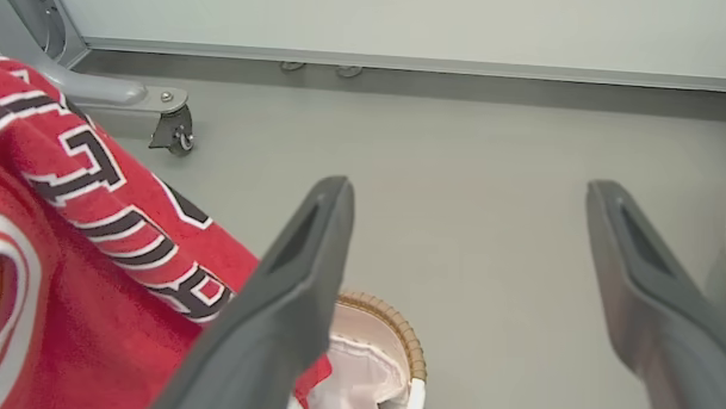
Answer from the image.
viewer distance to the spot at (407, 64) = 76.2 cm
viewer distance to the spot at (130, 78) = 96.0 cm
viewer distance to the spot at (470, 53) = 72.1 cm
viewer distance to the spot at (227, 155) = 79.5 cm
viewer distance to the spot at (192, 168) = 78.9 cm
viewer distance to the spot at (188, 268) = 25.0 cm
